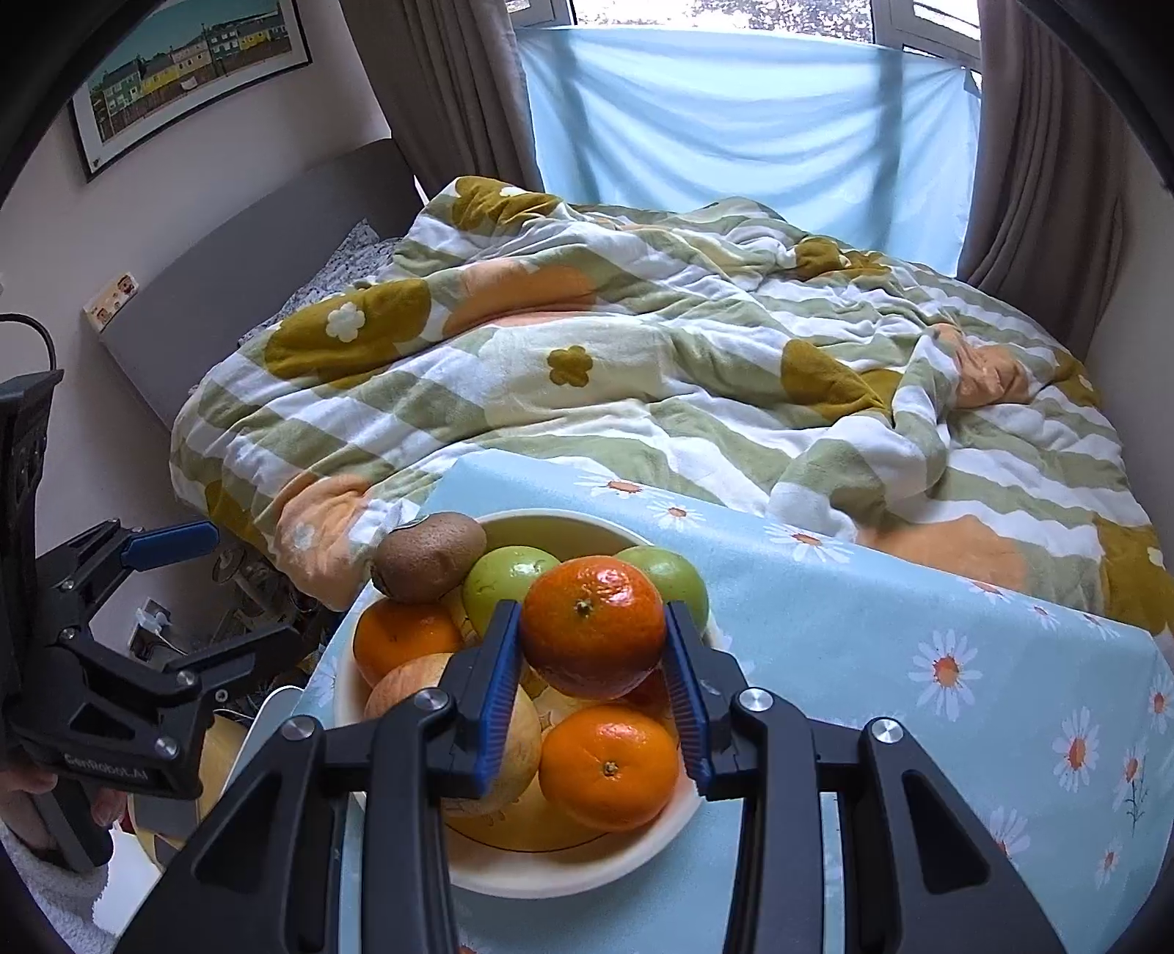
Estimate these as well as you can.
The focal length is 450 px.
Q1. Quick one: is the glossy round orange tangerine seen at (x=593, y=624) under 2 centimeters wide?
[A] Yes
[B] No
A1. B

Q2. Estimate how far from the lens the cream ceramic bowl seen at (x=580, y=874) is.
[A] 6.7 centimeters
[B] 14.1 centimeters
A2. B

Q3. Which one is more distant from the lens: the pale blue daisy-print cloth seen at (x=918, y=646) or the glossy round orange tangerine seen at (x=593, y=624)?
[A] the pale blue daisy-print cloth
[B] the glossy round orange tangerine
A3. A

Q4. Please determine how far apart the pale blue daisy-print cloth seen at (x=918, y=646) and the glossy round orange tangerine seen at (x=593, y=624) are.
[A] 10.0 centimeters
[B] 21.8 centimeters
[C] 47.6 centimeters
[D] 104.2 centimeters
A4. B

